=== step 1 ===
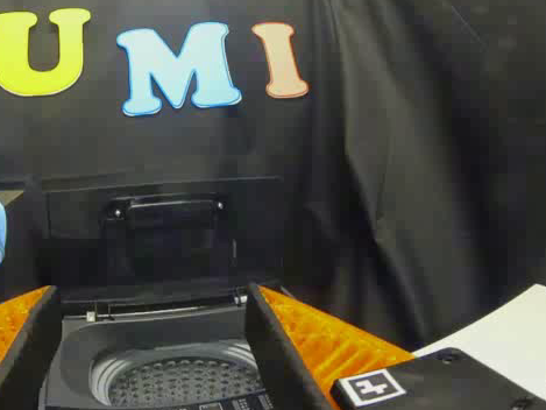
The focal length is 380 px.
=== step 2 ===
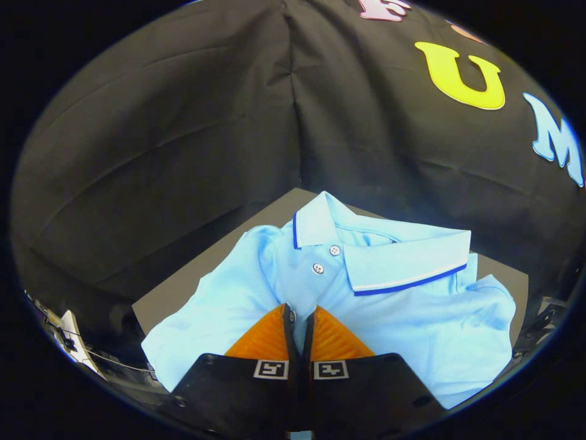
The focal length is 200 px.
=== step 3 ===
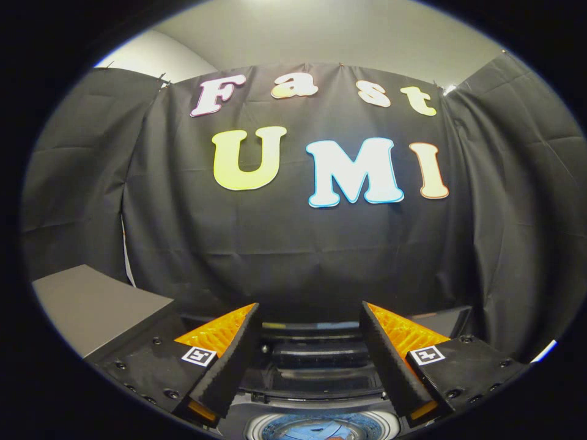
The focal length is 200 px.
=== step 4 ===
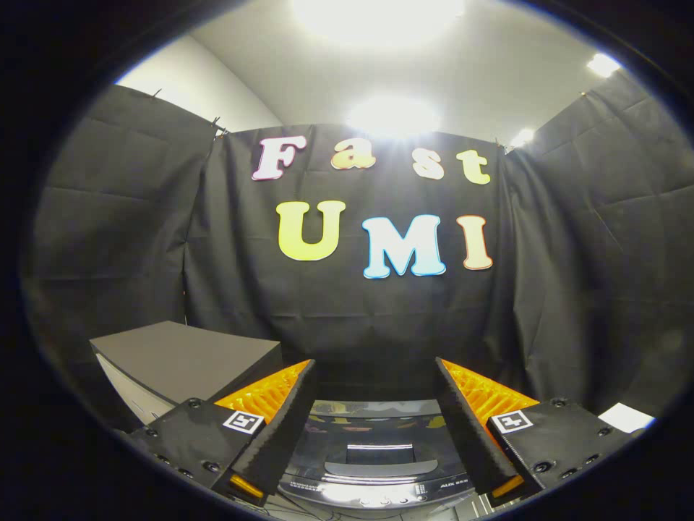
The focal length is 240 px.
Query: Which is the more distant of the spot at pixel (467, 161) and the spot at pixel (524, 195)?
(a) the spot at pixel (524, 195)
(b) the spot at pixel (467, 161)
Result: (b)
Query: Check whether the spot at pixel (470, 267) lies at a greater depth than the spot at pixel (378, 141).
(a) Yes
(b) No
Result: (b)
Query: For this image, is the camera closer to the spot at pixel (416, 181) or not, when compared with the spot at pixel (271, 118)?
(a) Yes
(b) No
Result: (a)
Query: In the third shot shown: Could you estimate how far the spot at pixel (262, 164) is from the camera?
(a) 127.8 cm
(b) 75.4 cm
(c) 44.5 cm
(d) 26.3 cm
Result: (b)
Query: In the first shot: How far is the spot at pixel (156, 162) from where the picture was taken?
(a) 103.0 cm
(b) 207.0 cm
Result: (a)
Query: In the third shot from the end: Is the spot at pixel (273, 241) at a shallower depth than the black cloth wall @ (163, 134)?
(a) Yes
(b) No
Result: (a)
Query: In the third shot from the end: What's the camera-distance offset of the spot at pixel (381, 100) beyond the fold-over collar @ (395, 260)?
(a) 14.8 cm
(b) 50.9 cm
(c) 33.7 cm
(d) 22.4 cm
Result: (c)
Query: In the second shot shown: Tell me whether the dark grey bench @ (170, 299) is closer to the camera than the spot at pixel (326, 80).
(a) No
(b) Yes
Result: (b)
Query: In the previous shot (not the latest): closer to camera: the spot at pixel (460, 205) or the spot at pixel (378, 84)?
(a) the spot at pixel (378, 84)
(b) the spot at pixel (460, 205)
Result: (b)
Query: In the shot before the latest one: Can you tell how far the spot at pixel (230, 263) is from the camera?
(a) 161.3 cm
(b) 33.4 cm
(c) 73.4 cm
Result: (c)
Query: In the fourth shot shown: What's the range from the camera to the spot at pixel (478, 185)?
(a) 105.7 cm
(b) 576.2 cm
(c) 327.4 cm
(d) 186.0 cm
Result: (a)
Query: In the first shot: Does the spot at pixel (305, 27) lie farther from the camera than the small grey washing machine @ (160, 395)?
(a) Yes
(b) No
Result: (a)
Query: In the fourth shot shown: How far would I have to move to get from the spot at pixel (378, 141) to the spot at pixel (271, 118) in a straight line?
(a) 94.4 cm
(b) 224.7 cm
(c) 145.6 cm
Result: (b)
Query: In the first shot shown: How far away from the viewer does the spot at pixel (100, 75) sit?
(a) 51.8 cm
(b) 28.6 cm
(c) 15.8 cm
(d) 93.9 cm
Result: (d)
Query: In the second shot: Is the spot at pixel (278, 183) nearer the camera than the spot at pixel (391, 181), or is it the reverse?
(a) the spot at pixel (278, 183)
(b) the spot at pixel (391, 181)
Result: (b)
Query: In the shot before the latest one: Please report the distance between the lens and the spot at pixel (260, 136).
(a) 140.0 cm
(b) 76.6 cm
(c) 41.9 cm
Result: (b)
